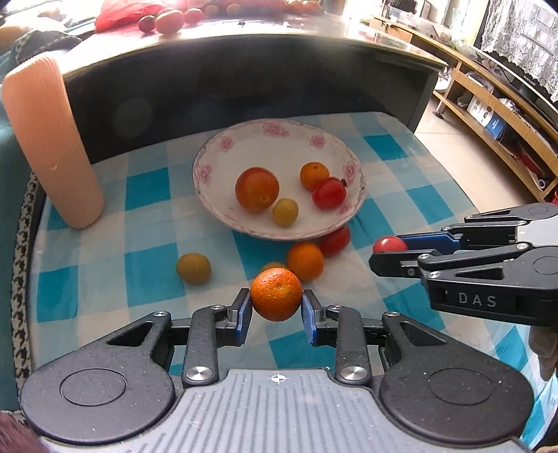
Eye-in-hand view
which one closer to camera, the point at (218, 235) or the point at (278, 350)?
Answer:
The point at (278, 350)
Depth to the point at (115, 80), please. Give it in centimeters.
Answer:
21.9 centimeters
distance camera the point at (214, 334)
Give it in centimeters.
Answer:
8.5 centimeters
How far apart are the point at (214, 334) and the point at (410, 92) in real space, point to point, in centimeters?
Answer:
49.7 centimeters
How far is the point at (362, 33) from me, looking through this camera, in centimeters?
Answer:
34.4 centimeters
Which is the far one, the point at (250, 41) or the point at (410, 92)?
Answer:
The point at (410, 92)
